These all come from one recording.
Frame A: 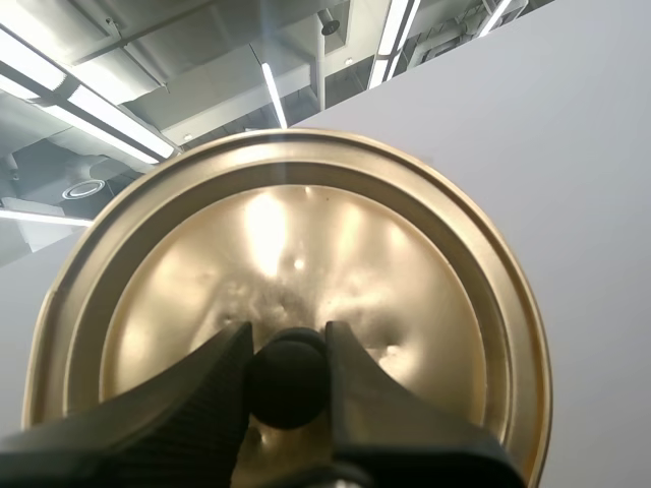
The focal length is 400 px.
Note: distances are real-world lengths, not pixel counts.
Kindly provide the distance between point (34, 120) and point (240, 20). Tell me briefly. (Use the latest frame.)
Around 1.11 meters, point to point.
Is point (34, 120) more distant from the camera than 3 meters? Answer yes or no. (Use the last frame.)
no
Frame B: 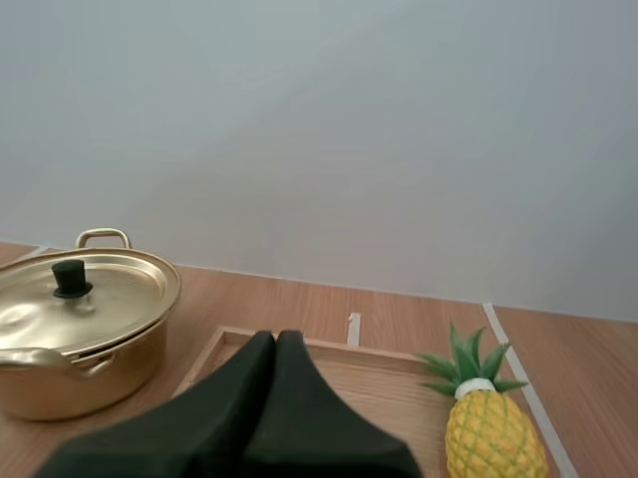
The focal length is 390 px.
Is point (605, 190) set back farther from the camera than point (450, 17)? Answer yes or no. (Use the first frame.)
no
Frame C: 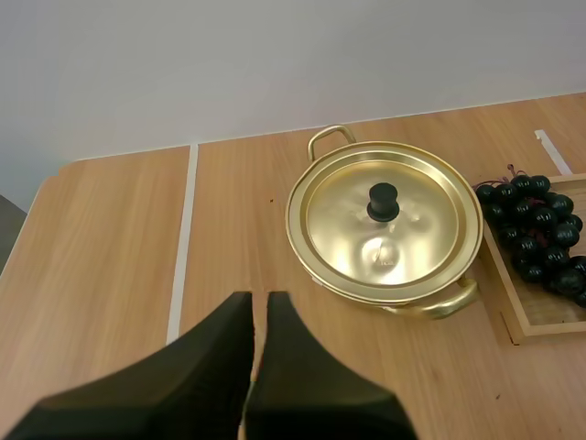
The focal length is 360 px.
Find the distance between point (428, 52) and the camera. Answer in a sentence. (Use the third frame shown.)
It's about 0.41 meters away.
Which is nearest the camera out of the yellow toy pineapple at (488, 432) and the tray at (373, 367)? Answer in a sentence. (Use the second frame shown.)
It looks like the yellow toy pineapple is nearer.
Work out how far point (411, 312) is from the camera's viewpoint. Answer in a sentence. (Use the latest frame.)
It's 0.27 meters away.
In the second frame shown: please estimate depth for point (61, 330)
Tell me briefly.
0.28 meters from the camera.
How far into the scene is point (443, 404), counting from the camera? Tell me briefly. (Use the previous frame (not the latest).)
Approximately 0.32 meters.
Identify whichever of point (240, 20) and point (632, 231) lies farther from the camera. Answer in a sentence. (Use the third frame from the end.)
Point (240, 20), it's more distant.
